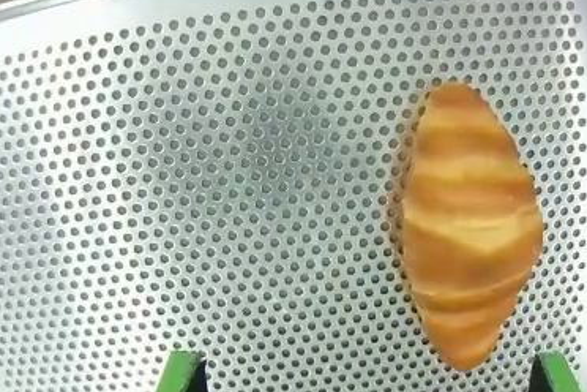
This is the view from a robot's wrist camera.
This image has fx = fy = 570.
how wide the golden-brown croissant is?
Close to 6.8 centimeters.

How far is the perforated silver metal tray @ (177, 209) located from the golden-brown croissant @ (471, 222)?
It comes to 14.0 centimeters.

